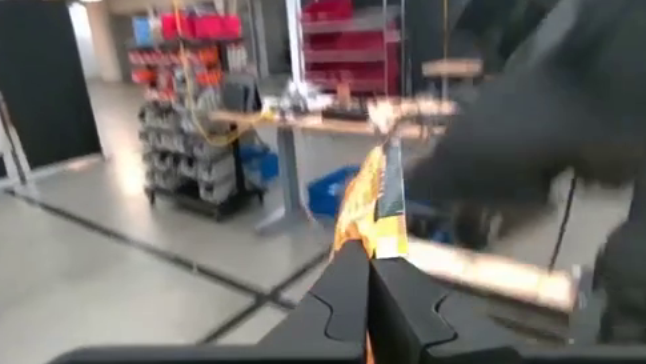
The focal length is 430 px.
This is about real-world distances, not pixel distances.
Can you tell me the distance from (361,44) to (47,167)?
363.0 cm

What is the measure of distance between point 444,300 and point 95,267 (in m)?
2.998

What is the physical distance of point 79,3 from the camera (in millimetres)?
4876

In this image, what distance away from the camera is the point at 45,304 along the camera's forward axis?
229.4 centimetres

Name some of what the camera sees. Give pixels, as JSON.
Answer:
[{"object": "orange tea packet", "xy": [372, 204]}]

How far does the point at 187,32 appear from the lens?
269.8 cm

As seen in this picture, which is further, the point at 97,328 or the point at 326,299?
the point at 97,328

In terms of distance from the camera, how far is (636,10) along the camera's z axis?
0.143 m

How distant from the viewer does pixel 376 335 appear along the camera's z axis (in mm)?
86

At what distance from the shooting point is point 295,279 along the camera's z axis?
238.9 centimetres

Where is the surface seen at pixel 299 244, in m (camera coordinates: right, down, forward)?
(-0.154, 0.404, 2.779)

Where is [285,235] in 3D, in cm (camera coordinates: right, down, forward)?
(-25.2, 36.1, 292.1)

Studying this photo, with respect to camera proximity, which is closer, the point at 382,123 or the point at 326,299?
the point at 326,299

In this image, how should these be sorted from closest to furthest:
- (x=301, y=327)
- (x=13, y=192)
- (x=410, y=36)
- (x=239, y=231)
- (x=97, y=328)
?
(x=301, y=327)
(x=97, y=328)
(x=239, y=231)
(x=13, y=192)
(x=410, y=36)

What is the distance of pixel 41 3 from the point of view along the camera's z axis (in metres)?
4.074

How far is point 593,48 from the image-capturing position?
0.147m

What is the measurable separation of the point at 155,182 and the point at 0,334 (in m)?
1.636

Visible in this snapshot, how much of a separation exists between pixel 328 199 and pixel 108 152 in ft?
11.051
